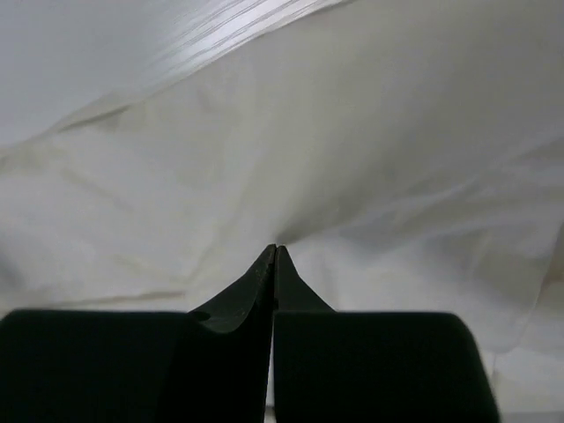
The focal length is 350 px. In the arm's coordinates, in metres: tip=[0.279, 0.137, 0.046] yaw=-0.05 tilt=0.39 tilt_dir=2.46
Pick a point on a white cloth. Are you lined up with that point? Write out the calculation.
White cloth: at (381, 137)
Where the gripper would land: (302, 202)
Offset right in the picture ≈ 0.033 m
Offset up in the picture ≈ 0.041 m
Picture right, in the arm's axes = (cos(yaw), sin(yaw)) = (cos(-0.05), sin(-0.05)) = (0.999, -0.050)
Picture up, in the arm's axes = (-sin(yaw), cos(yaw)) = (0.050, 0.999)
Move = offset right × picture right + offset up × picture up = 0.033 × (0.999, -0.050) + 0.041 × (0.050, 0.999) = (0.035, 0.039) m
Goal = tip + move = (0.279, 0.137) + (0.035, 0.039) = (0.314, 0.176) m
Distance to move = √(0.035² + 0.039²) = 0.052 m
Lined up (within 0.02 m)? 0.052 ≥ 0.02, so no
